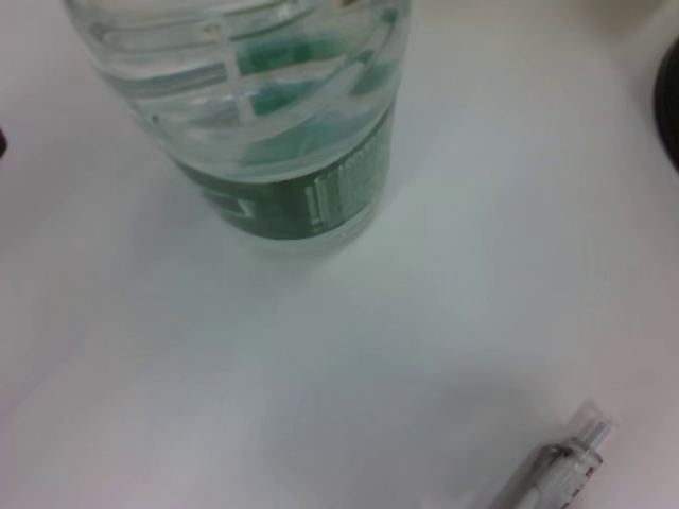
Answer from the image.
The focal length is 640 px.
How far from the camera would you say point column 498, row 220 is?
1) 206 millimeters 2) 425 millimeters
1
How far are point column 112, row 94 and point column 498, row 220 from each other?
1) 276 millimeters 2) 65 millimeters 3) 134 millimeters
3
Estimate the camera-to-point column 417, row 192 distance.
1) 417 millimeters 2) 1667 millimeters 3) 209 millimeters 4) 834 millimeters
3
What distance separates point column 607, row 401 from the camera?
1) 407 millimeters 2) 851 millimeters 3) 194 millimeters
3
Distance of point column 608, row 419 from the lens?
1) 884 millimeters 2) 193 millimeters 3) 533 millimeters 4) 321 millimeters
2
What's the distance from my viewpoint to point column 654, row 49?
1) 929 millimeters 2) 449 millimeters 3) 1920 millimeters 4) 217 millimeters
4
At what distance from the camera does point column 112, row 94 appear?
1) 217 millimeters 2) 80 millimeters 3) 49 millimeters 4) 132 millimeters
1
